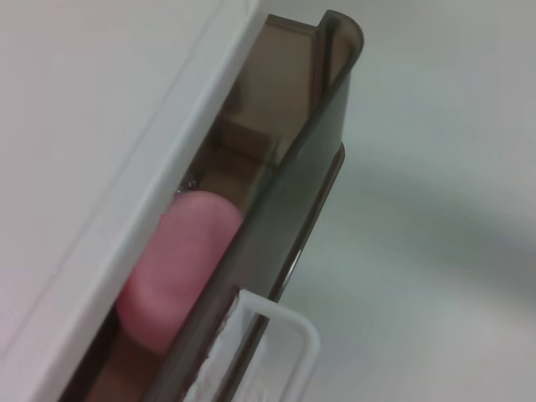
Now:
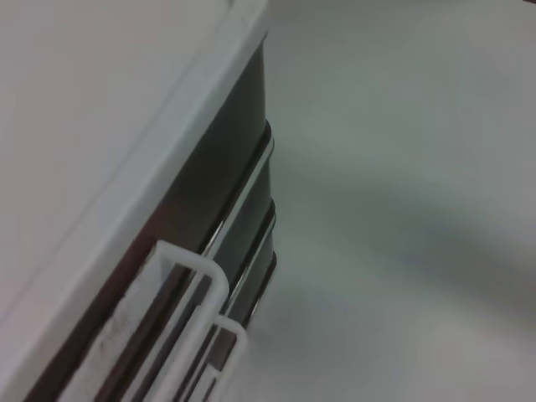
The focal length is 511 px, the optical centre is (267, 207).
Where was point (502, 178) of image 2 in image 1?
[522, 160]
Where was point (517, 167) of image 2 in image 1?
out of view
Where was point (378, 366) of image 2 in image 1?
[401, 359]
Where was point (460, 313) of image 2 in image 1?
[483, 301]
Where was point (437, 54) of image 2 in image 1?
[449, 32]
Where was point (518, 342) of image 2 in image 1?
out of view
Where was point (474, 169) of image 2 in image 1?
[492, 151]
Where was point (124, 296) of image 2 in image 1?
moved
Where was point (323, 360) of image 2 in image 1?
[344, 354]
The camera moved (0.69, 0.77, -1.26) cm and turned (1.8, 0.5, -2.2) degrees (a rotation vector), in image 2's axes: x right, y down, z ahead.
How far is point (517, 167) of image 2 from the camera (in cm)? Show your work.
In image 1: out of view, so can't triangulate
Depth by eye ≈ 45.9 cm
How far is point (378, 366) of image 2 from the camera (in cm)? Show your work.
In image 1: (401, 359)
Lens distortion: small
Without the rotation = (401, 359) rotated by (-1.8, -0.5, 2.2) degrees = (391, 381)
Shift in y = 381 - 366 = 15 px
Pixels from centre = 381 - 207 = 174 px
Depth = (focal length × move down - pixels from centre × move ahead) / shift = (511 × 0.77 - 174 × (-1.26)) / 15 = (393.47 - (-219.24)) / 15 = 612.71 / 15 = 40.8 cm
